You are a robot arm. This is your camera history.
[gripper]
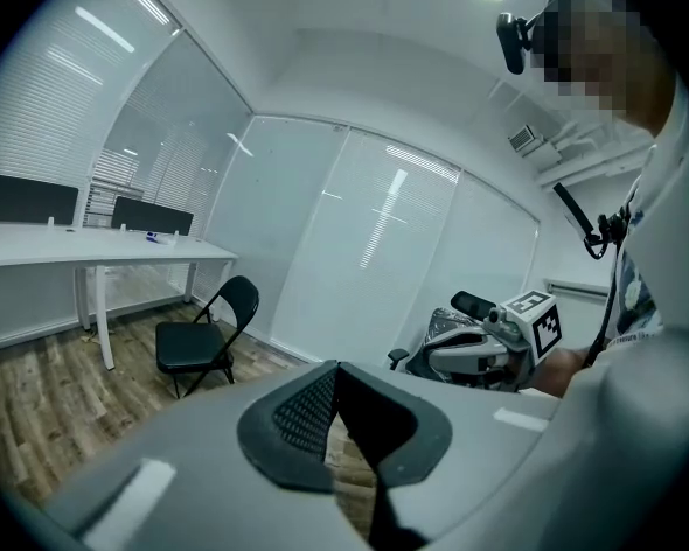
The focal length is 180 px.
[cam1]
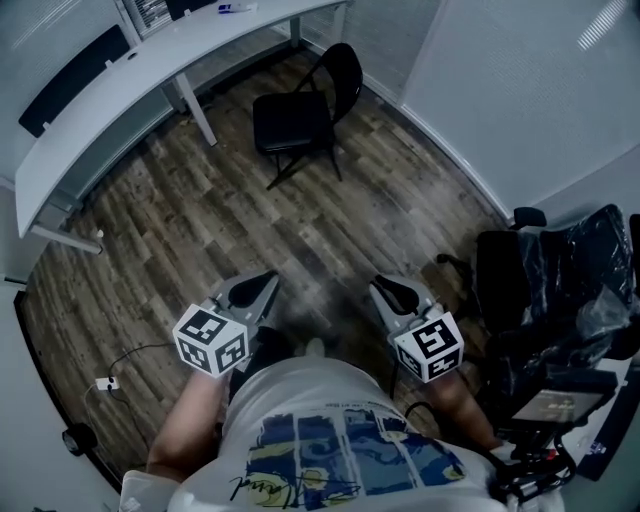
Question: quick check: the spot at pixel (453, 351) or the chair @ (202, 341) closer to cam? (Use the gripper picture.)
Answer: spot at pixel (453, 351)

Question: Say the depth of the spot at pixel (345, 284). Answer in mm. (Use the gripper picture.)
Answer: 1574

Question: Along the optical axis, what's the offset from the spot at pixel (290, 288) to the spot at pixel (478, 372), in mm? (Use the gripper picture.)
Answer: -1430

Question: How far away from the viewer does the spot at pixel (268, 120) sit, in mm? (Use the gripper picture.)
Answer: 1496

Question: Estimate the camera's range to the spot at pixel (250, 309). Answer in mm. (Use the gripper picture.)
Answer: 783

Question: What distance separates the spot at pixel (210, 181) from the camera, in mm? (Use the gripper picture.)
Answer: 1462

